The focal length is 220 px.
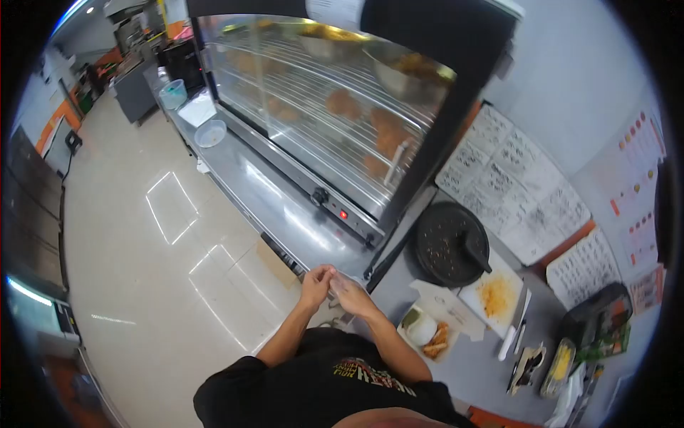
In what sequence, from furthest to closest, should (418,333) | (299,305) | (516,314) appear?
(516,314)
(418,333)
(299,305)

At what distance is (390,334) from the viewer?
0.39 meters

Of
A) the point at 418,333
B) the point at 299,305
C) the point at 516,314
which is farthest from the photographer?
the point at 516,314

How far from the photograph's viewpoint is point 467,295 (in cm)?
61.0

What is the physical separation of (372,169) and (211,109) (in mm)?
974

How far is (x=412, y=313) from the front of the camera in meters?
0.56

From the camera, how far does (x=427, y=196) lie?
0.80m

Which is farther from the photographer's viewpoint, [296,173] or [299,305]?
[296,173]

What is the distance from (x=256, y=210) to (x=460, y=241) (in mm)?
914

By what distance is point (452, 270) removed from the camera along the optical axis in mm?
606

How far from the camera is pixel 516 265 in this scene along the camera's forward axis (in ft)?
2.24

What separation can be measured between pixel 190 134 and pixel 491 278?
4.838ft

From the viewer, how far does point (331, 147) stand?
0.61m

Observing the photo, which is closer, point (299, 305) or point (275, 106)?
point (299, 305)

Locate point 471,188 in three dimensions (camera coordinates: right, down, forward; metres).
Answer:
(0.491, -0.092, 0.706)

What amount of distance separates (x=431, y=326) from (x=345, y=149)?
55.7cm

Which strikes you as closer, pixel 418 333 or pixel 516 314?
pixel 418 333

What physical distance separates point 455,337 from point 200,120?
1.40 meters

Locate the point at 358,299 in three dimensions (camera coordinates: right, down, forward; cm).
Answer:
(3.9, 17.7, 42.7)

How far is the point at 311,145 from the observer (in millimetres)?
622

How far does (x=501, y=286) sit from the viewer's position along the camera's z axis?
0.62 metres

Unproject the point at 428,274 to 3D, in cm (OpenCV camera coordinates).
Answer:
(26.8, 18.5, 60.6)

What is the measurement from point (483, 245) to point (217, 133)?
1.17m
